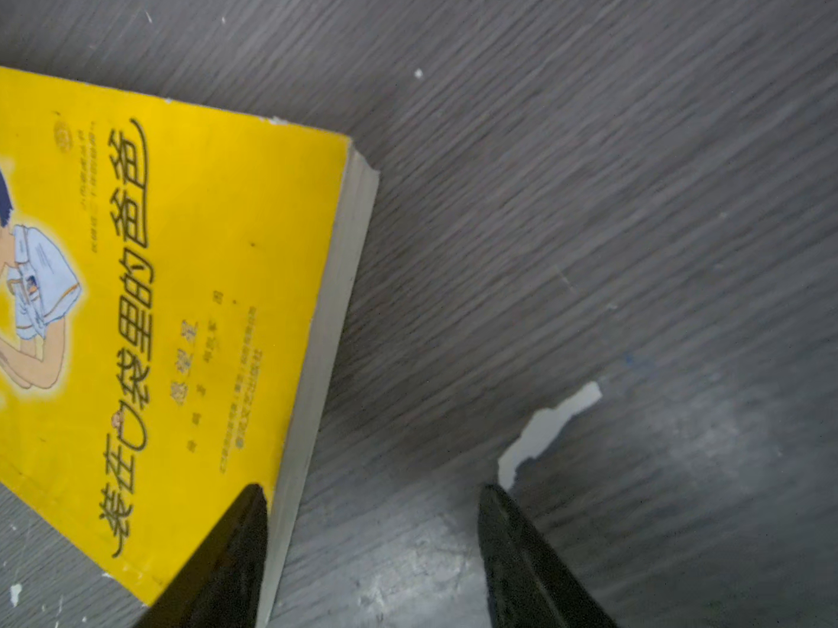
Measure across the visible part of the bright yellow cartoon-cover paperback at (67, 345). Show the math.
Physical size ≈ 14.4 cm
Endpoints: (34, 508), (119, 91)
Size in the image = √((119 - 34)² + (508 - 91)²) = 426 px
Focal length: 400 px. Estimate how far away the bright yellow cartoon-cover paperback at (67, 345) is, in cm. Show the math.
Distance from the camera = focal length × physical size / size in the image = 400 × 14.4 / 426 = 13.5 cm
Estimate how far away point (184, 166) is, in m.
0.113
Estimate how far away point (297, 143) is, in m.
0.097
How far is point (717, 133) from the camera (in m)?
0.085
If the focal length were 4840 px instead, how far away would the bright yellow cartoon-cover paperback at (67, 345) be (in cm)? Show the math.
Distance from the camera = focal length × physical size / size in the image = 4840 × 14.4 / 426 = 163.6 cm
